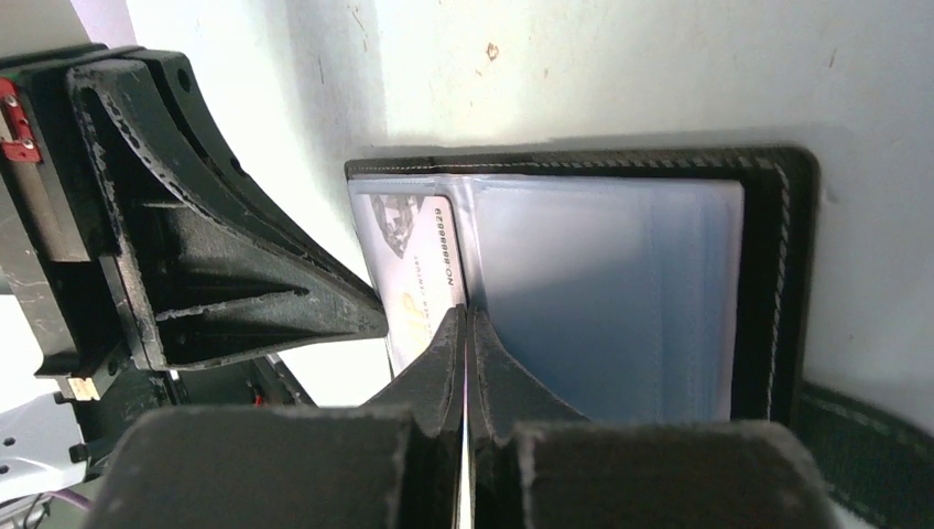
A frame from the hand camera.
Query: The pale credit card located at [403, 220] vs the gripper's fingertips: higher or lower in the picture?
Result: Higher
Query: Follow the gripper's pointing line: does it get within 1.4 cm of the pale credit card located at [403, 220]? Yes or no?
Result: No
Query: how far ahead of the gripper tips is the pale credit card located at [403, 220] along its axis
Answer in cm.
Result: 3.1
